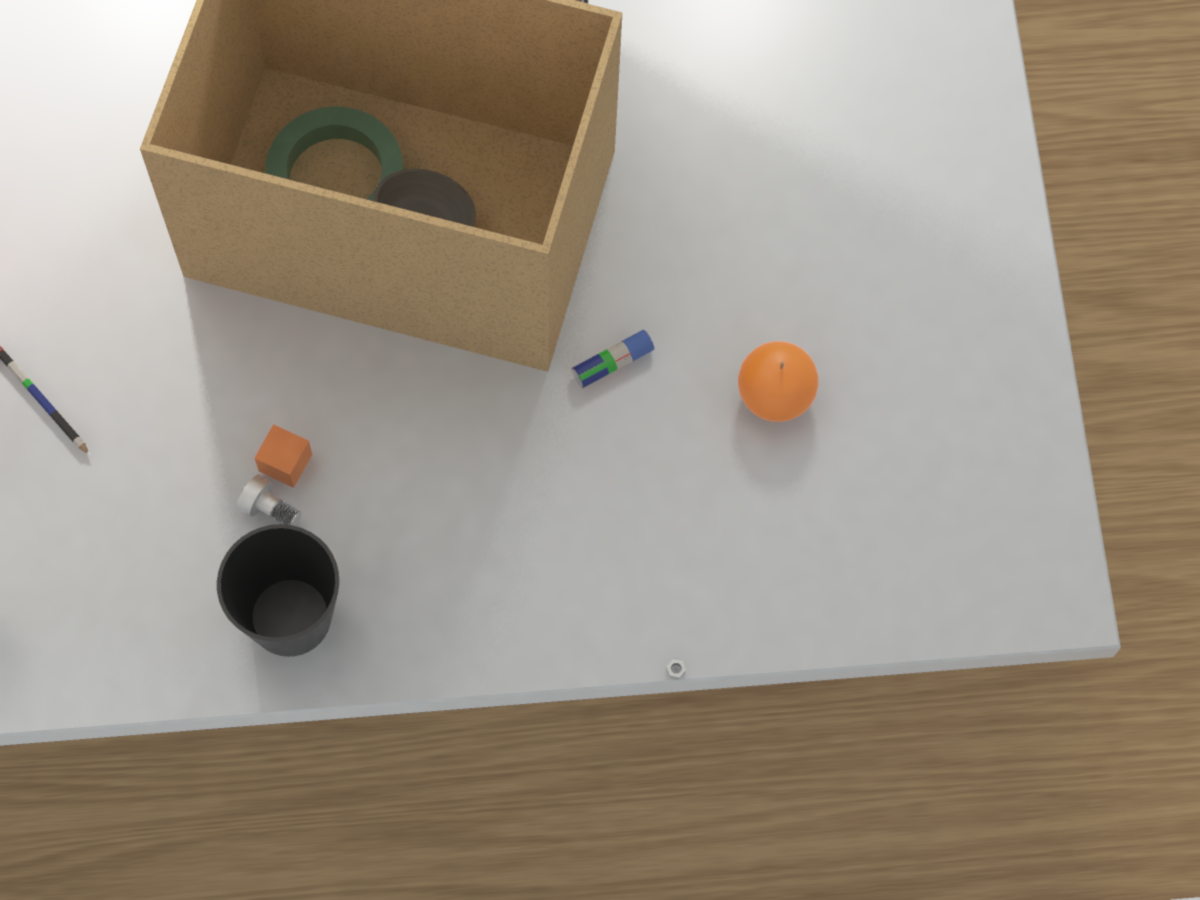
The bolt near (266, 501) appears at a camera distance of 1.84m.
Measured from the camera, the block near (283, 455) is 1.84m away.
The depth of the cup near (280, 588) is 1.83m.
